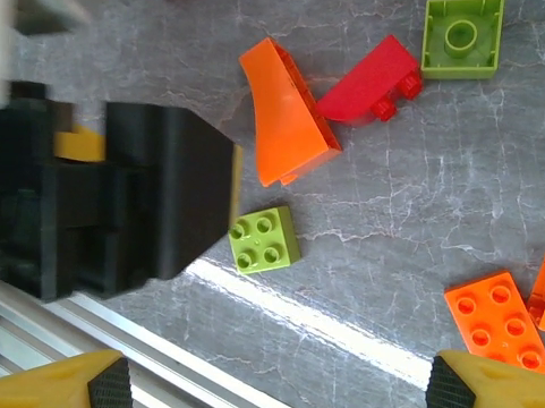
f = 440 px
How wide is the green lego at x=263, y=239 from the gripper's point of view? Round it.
4 cm
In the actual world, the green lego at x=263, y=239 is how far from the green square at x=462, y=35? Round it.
14 cm
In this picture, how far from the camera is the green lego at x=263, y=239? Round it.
24 cm
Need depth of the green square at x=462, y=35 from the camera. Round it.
20 cm
